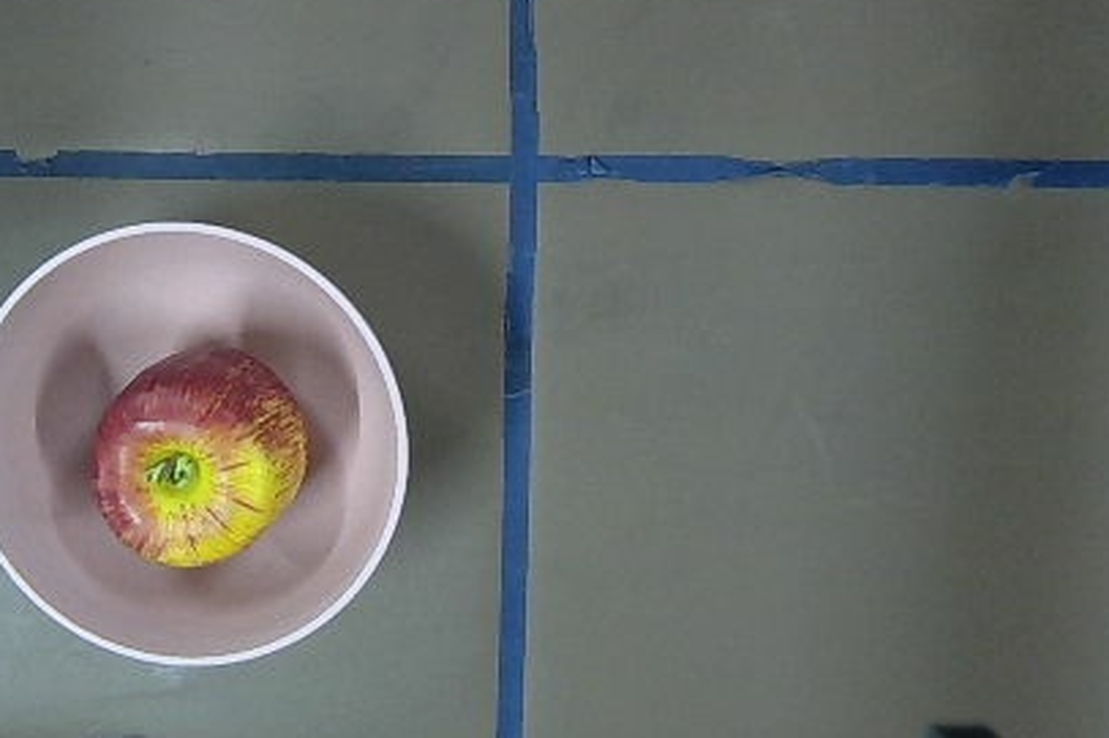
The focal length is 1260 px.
(1) If a spotlight crossed the photo starting at the right edge, would it light the apple after or before lighting the centre?
Solution: after
(2) Say the apple is blown rightward. Does it drift toward the middle or the edge of the image?
Solution: the middle
